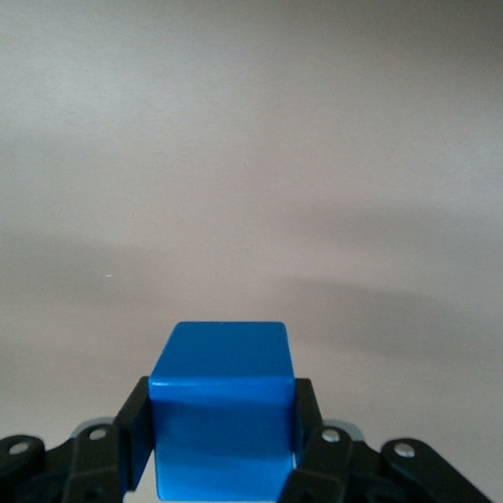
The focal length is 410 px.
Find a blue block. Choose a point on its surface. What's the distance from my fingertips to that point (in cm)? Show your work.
Where the fingertips would meet: at (228, 400), depth ≈ 16.4 cm
Blue block: at (221, 409), depth ≈ 13.3 cm
Forward = object depth - fingertip depth = 13.3 - 16.4 = -3.1 cm
Right of the fingertips ≈ 0.0 cm
Down from the fingertips ≈ -0.8 cm
Distance = sqrt(forward^2 + right^2 + down^2) = sqrt((-3.1)^2 + 0.0^2 + (-0.8)^2) = 3.2 cm
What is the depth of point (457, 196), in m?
0.339
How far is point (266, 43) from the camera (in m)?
0.315
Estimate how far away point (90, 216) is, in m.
0.355
